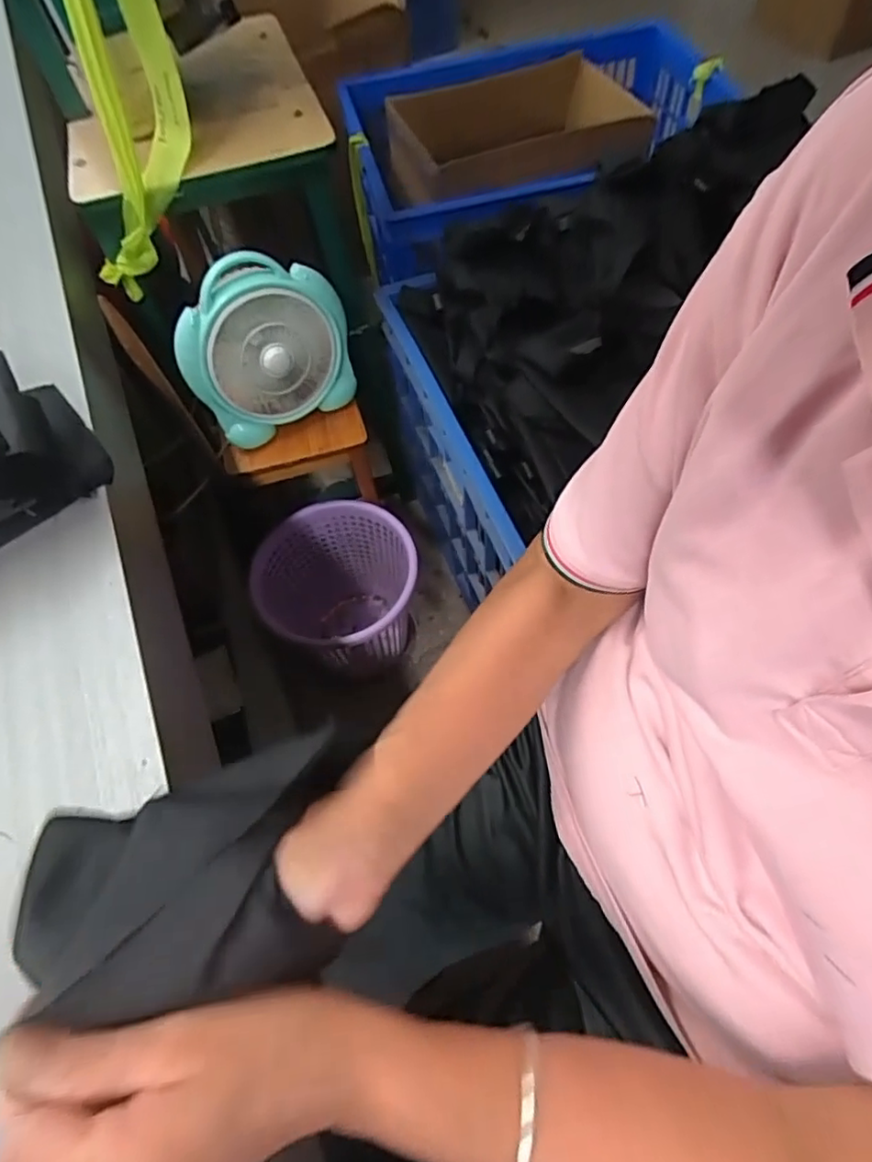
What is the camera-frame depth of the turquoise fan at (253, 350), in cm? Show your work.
Opposite edges: (249, 249), (249, 450)
Actual span parallel to the image plane ≈ 28.5 cm
Span in pixels = 450 - 249 = 201 px
Focal length ≈ 600 px
Depth = focal length * actual span / span in pixels = 600 * 28.5 / 201 = 85.1 cm
